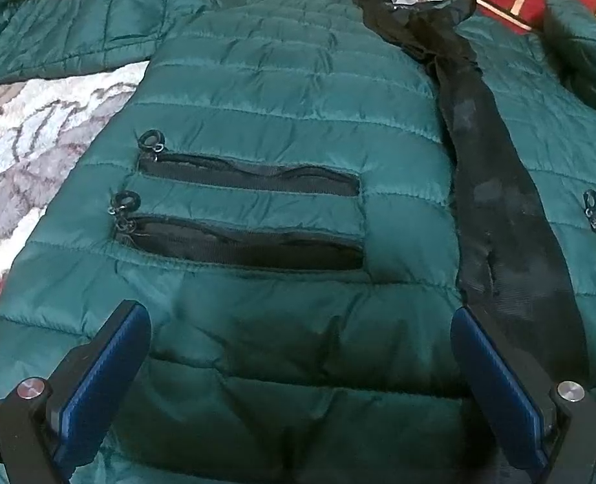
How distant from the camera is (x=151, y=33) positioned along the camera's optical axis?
0.937 feet

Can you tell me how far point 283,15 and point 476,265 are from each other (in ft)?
0.93

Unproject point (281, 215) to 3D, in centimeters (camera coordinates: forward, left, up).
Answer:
(18.1, 0.8, 1.2)

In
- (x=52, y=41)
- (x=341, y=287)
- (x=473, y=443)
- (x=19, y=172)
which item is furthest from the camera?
(x=52, y=41)

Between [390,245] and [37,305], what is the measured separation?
0.524 feet

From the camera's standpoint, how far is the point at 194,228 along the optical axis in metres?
0.17

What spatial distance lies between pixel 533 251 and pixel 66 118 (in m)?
0.32

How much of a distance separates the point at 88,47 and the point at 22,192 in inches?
6.14

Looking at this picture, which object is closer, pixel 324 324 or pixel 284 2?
pixel 324 324

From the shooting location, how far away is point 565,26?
315mm

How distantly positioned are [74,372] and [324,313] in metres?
0.10

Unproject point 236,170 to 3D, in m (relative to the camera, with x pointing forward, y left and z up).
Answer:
(0.195, 0.031, 0.036)

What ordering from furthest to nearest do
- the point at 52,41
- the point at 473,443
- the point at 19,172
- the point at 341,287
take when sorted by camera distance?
1. the point at 52,41
2. the point at 19,172
3. the point at 341,287
4. the point at 473,443

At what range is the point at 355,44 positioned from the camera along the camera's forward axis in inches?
11.55

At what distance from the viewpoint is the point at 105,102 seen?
254 millimetres

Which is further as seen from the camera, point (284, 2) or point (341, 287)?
point (284, 2)

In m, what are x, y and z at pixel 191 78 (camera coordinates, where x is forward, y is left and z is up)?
(0.235, 0.070, 0.105)

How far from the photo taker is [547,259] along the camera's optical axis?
0.564 feet

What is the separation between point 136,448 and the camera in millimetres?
123

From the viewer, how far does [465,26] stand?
0.40m

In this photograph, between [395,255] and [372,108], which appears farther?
[372,108]

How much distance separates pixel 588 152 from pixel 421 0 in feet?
1.05

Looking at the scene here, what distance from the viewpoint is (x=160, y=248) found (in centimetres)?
16.7
